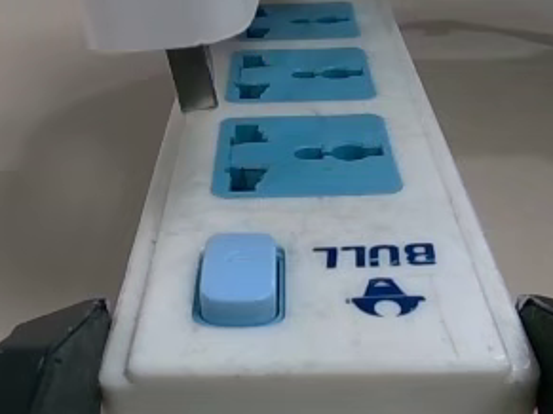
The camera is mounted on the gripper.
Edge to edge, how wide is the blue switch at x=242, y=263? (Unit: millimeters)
To fit around the blue switch at x=242, y=263, the fingers should spread 11 millimeters.
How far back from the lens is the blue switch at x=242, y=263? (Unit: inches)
The distance from the camera to the blue switch at x=242, y=263 is 4.1 inches.
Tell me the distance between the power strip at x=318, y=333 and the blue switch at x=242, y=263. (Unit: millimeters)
The vector from the power strip at x=318, y=333 to the blue switch at x=242, y=263 has a length of 15 millimeters.
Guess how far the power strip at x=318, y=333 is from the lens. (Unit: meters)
The z-distance from the camera to the power strip at x=318, y=333 is 0.098 meters.
